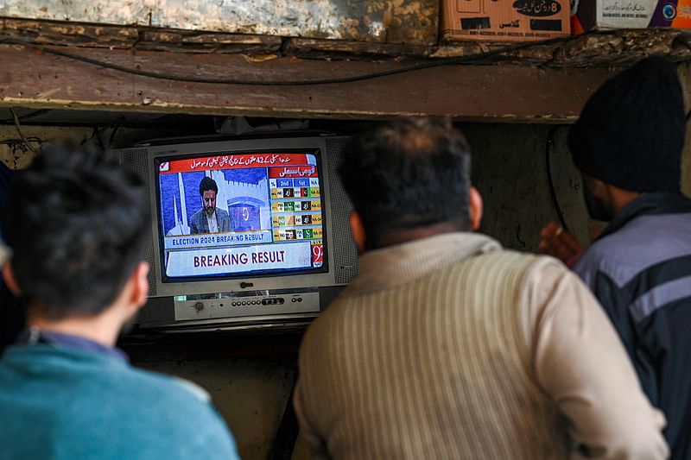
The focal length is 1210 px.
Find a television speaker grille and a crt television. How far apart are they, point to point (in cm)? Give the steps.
Television speaker grille: at (142, 171), depth ≈ 294.9 cm
Crt television: at (244, 231), depth ≈ 294.6 cm
Gap across the image ≈ 28.8 cm
Depth gap = 294.9 − 294.6 = 0.3 cm
Total distance = √(gap across the image² + depth gap²) = √(28.8² + 0.3²) = 28.8 cm
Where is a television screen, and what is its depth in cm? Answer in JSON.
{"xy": [240, 214], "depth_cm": 294.2}
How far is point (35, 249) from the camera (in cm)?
155.3
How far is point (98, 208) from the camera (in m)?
1.56
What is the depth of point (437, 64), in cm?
240.8
